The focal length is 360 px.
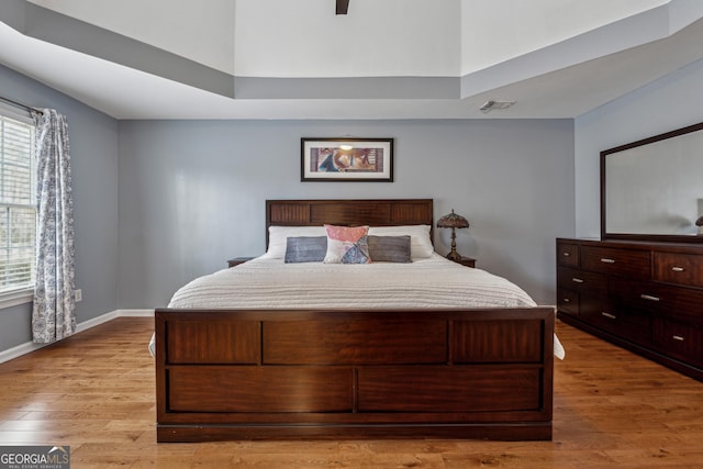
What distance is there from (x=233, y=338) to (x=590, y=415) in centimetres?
195

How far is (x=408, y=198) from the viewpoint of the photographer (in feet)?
13.4

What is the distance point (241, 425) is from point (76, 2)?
2.91m

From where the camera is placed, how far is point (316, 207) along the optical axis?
402cm

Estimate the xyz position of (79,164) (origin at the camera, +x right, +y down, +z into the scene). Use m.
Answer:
(-2.64, -0.68, 3.51)

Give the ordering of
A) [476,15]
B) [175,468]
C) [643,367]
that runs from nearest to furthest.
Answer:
1. [175,468]
2. [643,367]
3. [476,15]

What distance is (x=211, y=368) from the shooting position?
1.74m

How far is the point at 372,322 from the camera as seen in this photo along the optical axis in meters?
1.75

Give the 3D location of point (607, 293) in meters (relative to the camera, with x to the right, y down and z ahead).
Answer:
(2.26, 0.52, 3.19)

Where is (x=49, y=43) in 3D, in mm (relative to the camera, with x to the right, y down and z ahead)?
(-1959, -1242, 2354)

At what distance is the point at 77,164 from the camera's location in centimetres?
349

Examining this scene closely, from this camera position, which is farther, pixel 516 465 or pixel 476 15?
pixel 476 15

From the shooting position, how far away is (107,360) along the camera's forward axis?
2.80 meters

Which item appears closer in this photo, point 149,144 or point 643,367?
point 643,367

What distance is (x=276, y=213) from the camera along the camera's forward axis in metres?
4.02

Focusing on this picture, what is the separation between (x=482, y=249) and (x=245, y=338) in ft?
10.2

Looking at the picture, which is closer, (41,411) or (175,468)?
(175,468)

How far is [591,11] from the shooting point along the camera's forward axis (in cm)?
260

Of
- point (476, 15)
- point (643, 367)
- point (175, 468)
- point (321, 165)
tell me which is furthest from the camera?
point (321, 165)

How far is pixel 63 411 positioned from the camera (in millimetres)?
2031

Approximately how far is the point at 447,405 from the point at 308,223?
264 centimetres

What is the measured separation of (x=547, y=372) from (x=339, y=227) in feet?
6.54

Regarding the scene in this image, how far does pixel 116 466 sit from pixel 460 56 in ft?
12.2
